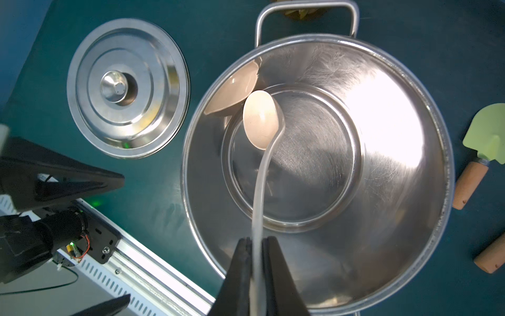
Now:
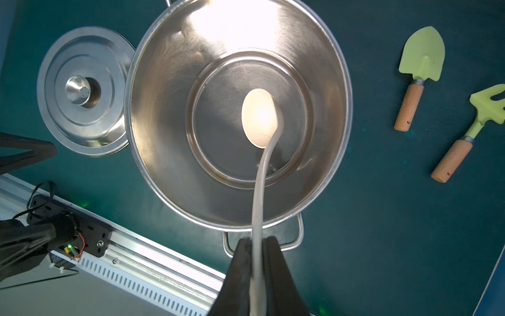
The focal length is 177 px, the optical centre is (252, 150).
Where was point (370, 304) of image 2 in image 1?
out of view
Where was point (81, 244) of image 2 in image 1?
[86, 246]
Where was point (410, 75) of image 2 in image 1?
[475, 151]
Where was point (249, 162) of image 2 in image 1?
[281, 201]
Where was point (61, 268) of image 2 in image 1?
[59, 265]
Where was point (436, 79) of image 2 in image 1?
[502, 162]
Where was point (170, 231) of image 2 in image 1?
[181, 253]
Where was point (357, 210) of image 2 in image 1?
hidden
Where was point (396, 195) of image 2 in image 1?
[431, 272]
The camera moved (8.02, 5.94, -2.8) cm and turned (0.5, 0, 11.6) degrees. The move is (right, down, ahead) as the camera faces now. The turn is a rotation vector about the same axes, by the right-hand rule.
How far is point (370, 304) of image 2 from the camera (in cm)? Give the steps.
Same point in image 1: out of view, so can't triangulate
Depth by eye ≈ 37.1 cm
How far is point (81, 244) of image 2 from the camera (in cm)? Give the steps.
Same point in image 1: (86, 246)
Lens distortion: small, but non-square pixels can throw off triangulation
Depth by eye ≈ 39.4 cm
